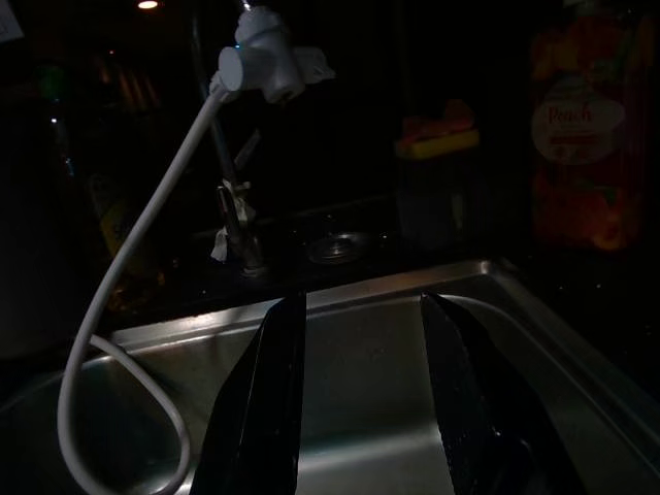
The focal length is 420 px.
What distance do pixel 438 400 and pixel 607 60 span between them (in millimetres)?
362

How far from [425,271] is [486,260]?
0.067 m

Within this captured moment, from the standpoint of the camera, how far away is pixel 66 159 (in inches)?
17.33

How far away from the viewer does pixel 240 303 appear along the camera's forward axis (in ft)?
1.573

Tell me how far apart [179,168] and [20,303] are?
0.232 meters

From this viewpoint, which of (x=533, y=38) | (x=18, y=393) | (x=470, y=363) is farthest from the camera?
(x=18, y=393)

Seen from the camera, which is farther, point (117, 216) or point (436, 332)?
point (117, 216)

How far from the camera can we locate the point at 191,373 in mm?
469

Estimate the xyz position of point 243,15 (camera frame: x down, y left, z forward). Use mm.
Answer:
(-164, 63, 301)

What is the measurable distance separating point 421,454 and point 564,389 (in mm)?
226

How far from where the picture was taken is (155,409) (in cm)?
47.0

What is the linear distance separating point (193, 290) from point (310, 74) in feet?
1.031

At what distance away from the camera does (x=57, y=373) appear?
17.87 inches

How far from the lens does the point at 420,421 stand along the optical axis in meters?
0.480

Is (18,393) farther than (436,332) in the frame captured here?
Yes

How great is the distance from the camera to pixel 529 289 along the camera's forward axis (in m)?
0.373

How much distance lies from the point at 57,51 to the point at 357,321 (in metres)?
0.460

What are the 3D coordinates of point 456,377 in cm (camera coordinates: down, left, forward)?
(2.6, -2.4, 8.1)

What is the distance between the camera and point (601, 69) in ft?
1.105

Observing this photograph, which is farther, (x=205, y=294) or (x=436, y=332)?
(x=205, y=294)

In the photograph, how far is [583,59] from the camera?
13.57 inches

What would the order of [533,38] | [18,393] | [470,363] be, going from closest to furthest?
[470,363], [533,38], [18,393]

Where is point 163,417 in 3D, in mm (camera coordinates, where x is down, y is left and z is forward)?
(196, 189, 472)
